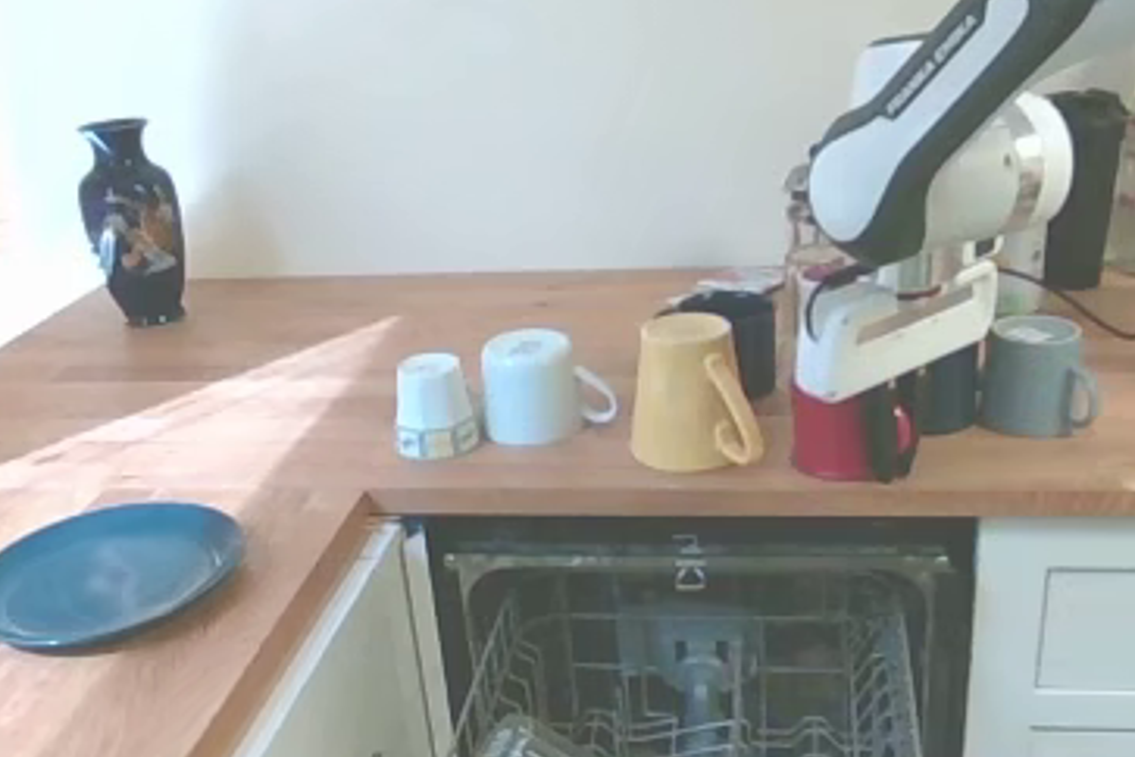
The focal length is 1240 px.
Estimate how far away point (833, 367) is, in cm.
91.1
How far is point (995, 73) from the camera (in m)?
0.675
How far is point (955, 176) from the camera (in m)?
0.772
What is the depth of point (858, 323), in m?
0.914
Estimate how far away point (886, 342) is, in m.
0.941
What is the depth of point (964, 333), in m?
0.999
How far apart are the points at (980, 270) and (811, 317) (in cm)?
16.6
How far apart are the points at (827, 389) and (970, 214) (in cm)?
18.0
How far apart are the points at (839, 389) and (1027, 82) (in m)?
0.297
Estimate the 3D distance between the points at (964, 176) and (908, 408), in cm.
26.3
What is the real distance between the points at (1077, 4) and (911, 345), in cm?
36.1
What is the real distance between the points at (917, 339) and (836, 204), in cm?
21.6
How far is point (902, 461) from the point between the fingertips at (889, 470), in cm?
1.4
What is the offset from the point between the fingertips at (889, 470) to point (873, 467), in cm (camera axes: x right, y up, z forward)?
-1.4, 0.3, -0.4
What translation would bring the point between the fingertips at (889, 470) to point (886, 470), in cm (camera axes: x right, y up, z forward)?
-0.6, 0.1, -1.5
